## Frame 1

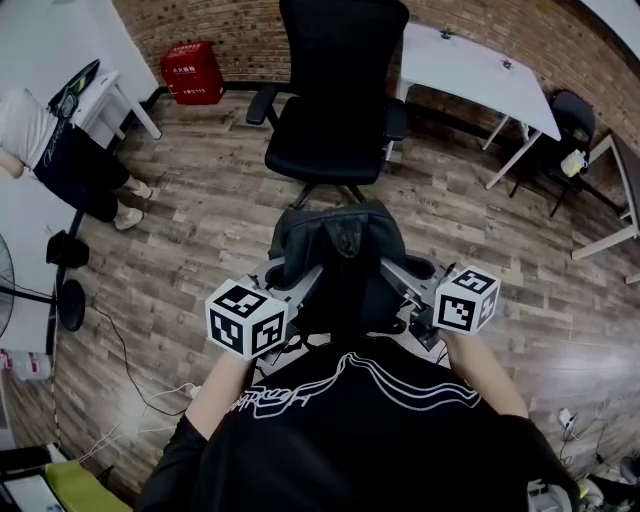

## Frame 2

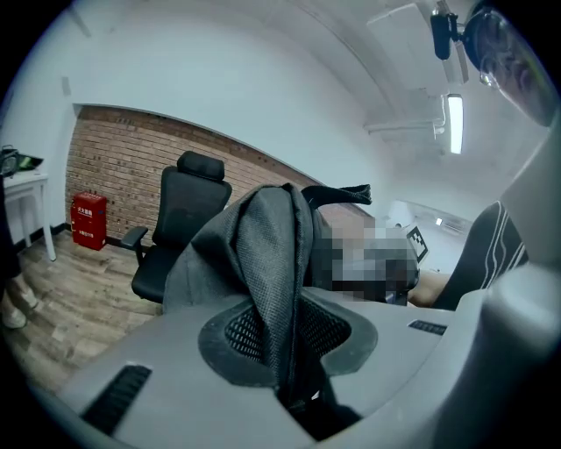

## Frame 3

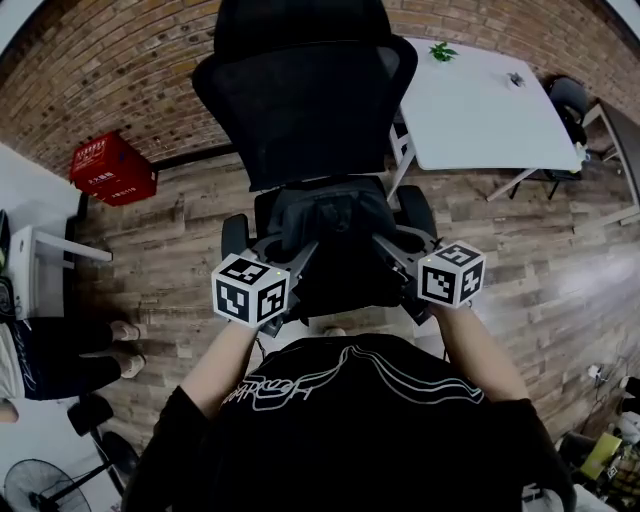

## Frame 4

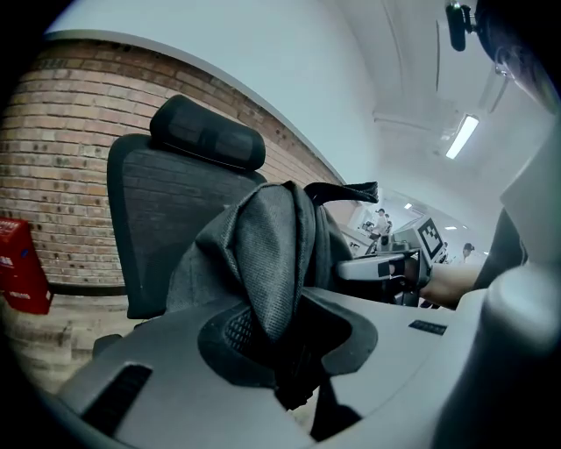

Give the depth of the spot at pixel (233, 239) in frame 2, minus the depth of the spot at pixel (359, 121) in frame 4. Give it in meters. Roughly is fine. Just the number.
-1.2

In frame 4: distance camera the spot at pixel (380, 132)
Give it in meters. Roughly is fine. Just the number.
2.0

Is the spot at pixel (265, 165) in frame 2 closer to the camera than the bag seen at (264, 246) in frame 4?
No.

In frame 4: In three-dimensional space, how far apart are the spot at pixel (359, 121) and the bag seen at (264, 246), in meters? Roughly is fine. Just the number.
2.1

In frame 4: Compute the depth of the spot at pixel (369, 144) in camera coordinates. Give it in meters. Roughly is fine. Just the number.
1.8

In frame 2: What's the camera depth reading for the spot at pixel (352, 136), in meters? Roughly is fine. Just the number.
1.7

